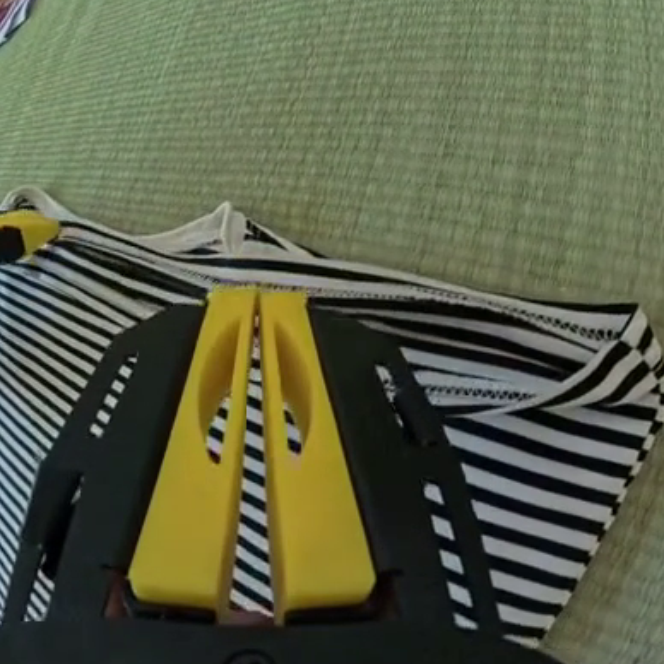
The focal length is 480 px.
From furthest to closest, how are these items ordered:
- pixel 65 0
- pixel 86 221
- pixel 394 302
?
pixel 65 0, pixel 86 221, pixel 394 302

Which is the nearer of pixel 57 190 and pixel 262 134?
pixel 262 134

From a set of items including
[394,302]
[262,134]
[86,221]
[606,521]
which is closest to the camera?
[606,521]

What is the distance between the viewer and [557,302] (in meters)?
0.20

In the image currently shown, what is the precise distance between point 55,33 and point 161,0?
0.762ft

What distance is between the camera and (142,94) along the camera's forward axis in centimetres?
35.6

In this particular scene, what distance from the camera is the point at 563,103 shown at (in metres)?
0.21

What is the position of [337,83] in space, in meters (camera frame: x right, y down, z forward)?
(0.007, -0.149, 0.267)

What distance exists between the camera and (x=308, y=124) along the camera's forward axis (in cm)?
27.2

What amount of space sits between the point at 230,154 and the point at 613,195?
0.746 ft

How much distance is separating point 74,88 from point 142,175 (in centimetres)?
20.3

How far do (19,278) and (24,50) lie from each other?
15.66 inches

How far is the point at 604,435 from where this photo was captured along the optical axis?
0.17 m

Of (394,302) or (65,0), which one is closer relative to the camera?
(394,302)

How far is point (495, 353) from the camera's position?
0.646 feet

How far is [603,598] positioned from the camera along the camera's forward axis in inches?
6.59

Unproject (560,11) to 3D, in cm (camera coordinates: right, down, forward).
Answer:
(13.0, -16.8, 21.1)

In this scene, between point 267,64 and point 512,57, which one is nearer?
point 512,57

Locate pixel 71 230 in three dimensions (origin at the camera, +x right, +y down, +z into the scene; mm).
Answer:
(-218, -85, 358)

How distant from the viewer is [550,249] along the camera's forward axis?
20.3 centimetres

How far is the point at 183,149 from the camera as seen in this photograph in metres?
0.32

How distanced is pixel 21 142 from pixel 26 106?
0.06m

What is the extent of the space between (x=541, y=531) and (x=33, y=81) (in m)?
0.68
